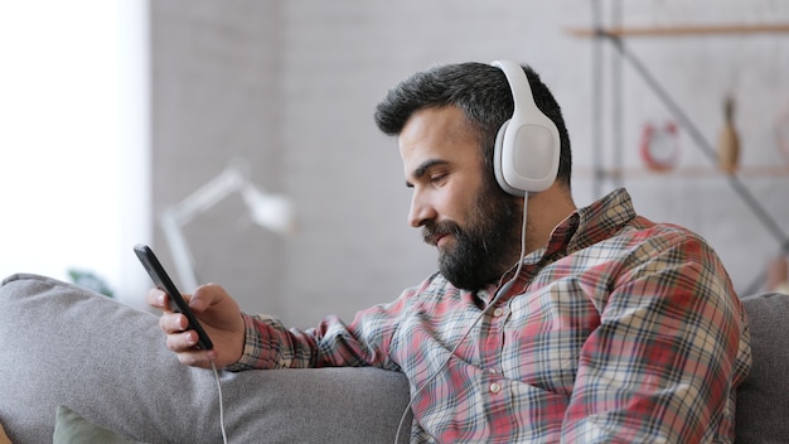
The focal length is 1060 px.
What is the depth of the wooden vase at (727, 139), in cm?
352.9
